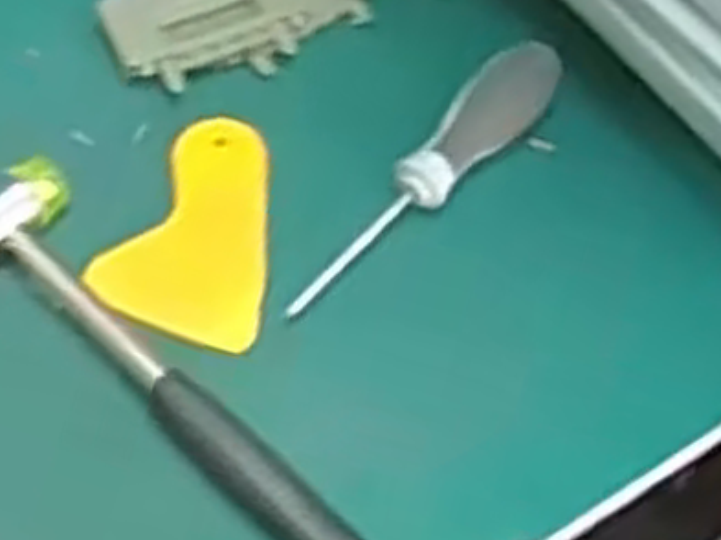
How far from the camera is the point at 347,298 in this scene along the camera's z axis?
0.590 meters

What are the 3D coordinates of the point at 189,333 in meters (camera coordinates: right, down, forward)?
(-0.066, 0.024, 0.556)

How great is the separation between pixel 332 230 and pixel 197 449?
118 millimetres

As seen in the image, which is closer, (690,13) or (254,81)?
(690,13)

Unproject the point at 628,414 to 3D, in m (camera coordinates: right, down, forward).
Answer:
(0.104, 0.057, 0.591)

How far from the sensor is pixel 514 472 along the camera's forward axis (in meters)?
0.590

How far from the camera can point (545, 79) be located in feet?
2.013

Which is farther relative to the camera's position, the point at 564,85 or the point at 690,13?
the point at 564,85

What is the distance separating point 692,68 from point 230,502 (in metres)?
0.236

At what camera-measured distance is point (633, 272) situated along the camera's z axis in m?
0.599

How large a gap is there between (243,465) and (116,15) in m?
0.211

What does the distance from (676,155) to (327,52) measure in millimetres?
149

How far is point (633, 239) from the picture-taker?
0.601 metres

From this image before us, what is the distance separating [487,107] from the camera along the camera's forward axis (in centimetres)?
60.5

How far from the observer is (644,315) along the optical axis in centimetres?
59.6

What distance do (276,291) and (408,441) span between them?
0.080 meters

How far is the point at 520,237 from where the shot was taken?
60.2cm

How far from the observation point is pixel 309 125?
0.612m

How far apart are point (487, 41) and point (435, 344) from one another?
13.6cm

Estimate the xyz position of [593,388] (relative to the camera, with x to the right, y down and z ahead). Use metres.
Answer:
(0.091, 0.047, 0.594)
